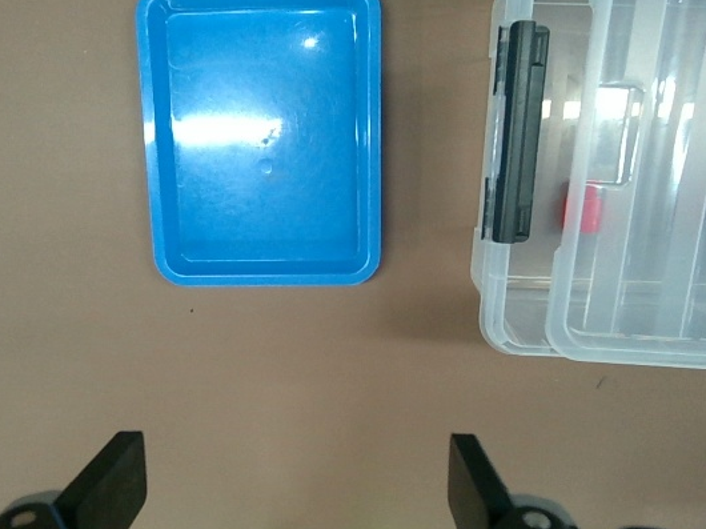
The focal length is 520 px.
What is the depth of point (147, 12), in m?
0.550
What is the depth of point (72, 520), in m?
0.113
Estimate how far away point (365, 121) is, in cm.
57.2
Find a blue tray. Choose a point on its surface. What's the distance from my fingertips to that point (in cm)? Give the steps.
Where the fingertips would meet: pixel (296, 464), depth ≈ 16.4 cm
Blue tray: pixel (261, 69), depth ≈ 58.5 cm
Ahead = object depth - fingertip depth = 58.5 - 16.4 = 42.1 cm
Right of the fingertips ≈ -6.6 cm
Down from the fingertips ≈ -28.9 cm
Straight-line distance = √(ahead² + right² + down²) = √(42.1² + (-6.6)² + (-28.9)²) = 51.5 cm
